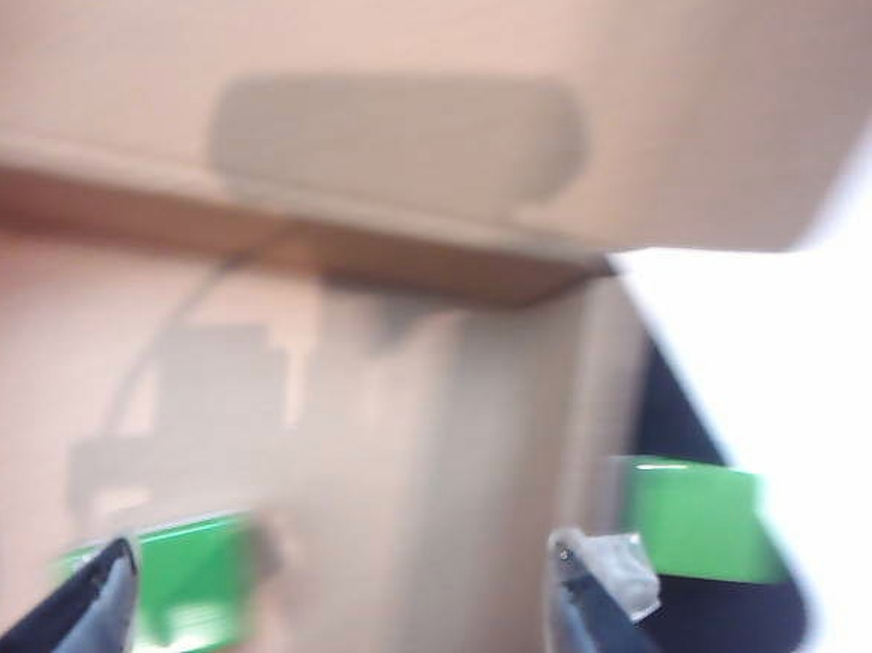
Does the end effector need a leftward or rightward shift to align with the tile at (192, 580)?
The answer is left.
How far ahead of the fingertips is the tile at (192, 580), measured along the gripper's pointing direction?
2.1 inches from the fingertips.
